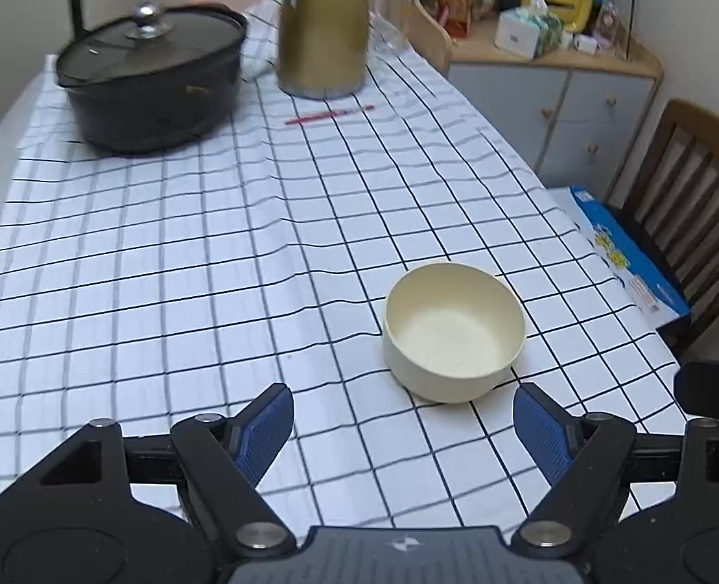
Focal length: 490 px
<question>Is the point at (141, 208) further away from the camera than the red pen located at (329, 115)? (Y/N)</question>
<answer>N.</answer>
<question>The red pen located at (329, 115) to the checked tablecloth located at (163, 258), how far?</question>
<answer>Approximately 327mm.</answer>
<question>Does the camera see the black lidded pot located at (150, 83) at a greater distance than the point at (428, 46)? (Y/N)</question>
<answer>N.</answer>
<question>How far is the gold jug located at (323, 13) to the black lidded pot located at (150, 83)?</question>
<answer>Approximately 264mm.</answer>
